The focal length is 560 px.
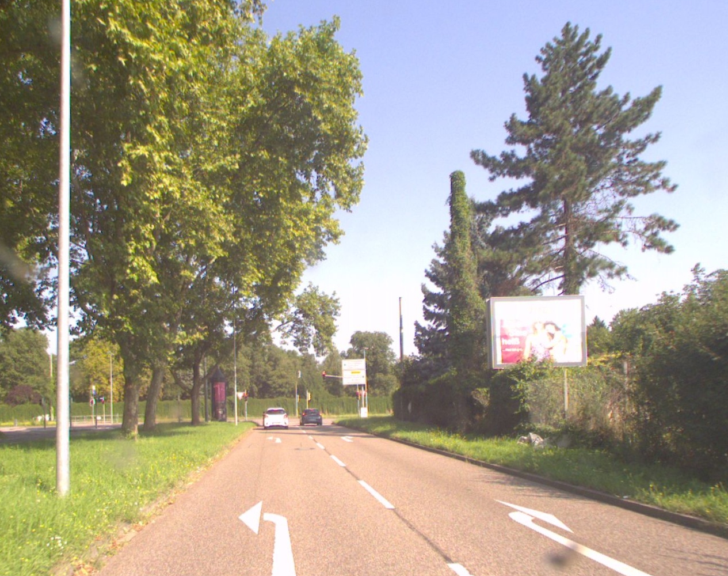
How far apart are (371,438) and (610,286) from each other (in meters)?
13.9

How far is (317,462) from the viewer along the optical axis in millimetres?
14290

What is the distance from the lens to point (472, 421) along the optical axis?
2428 centimetres

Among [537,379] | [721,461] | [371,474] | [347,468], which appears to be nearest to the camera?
[721,461]

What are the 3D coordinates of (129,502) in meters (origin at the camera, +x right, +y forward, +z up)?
(-3.08, 6.64, -2.74)

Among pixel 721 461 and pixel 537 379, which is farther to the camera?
pixel 537 379

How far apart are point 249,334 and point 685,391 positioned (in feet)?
125

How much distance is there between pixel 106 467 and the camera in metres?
9.04

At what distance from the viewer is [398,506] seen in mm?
7823

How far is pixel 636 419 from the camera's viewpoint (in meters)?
12.6

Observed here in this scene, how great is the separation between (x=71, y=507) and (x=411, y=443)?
17.2m

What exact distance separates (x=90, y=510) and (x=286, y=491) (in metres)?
4.28

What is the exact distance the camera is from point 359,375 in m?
53.2

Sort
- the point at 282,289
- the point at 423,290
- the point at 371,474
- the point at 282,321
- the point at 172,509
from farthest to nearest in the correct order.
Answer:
1. the point at 282,321
2. the point at 423,290
3. the point at 282,289
4. the point at 371,474
5. the point at 172,509

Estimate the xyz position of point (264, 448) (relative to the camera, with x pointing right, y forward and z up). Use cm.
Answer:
(-363, 1944, -569)

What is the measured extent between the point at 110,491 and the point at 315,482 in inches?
178

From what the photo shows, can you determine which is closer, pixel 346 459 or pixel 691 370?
pixel 691 370

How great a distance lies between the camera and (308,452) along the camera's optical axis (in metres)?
17.6

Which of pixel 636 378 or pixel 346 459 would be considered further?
pixel 346 459

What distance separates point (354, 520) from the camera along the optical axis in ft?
22.6

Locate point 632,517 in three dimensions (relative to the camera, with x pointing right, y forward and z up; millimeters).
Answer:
(3458, 7561, -2977)

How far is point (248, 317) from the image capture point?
48446mm

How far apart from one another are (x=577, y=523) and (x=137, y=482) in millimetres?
6305
